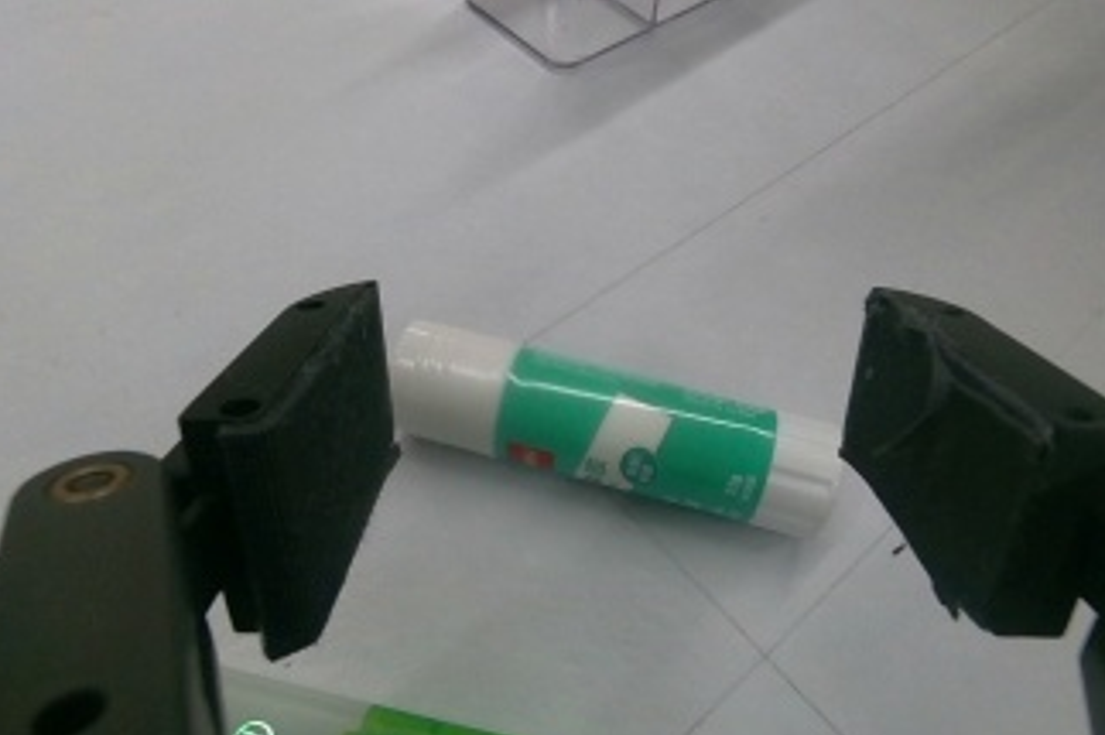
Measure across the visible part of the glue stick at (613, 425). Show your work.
Real size ≈ 2.4 cm
Edge pixels: (599, 481), (627, 372)
Apparent size = √((627 - 599)² + (481 - 372)²) = 113 px
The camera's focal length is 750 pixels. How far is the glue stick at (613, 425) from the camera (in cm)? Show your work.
Distance = focal length · real size / apparent size = 750 · 2.4 / 113 = 15.9 cm
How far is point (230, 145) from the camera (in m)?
0.224
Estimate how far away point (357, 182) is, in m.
0.218
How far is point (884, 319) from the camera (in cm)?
10.3
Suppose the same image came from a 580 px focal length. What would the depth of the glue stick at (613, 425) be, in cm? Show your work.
Distance = focal length · real size / apparent size = 580 · 2.4 / 113 = 12.3 cm
